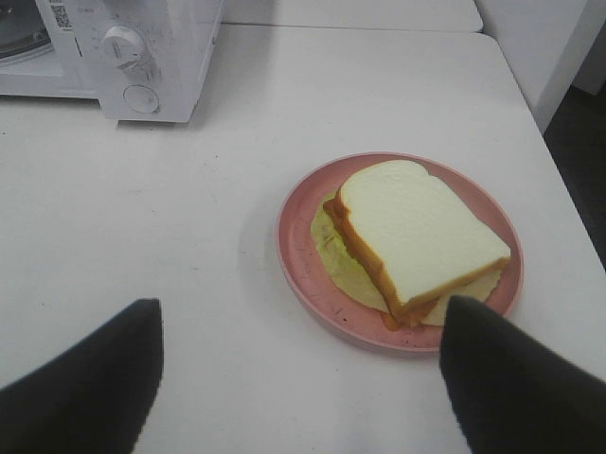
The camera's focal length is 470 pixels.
I want to know how far the sandwich at 412,237 is from the camera. Measure in centimeters. Answer: 37.8
Out of the surface at 41,101 and the pink plate at 295,260, which is closer in? Answer: pink plate at 295,260
what depth is the surface at 327,312 at
Measure in centimeters. Answer: 37.8
How far do you reckon the sandwich at 412,237 is from the white microwave at 152,57 in centimeters? Answer: 29.6
camera to the surface at 318,379 longer than camera to the white table at 171,237? Write 1 for yes and 0 for no. Answer: 0
is the white microwave at 152,57 nearer to camera compared to the surface at 492,115
Write 1 for yes and 0 for no. Answer: 1
